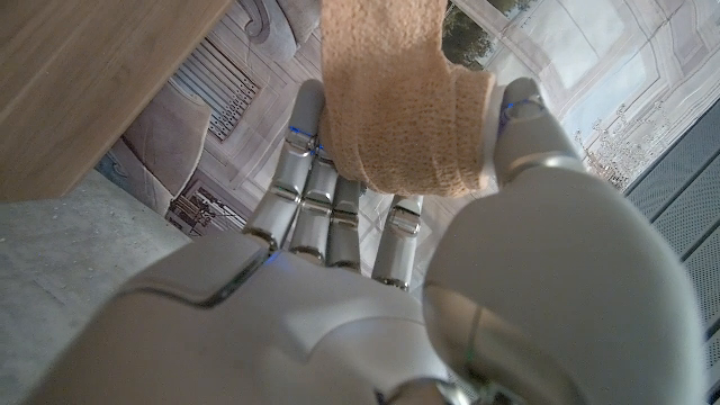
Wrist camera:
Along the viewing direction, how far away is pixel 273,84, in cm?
~53.4 centimeters
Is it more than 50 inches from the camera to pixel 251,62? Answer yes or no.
no
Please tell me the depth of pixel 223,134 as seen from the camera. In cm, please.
~54.3 centimeters
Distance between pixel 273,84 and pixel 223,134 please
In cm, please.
~14.8 centimeters
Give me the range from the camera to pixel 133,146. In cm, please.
~50.6 centimeters
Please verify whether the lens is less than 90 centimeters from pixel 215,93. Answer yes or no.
yes
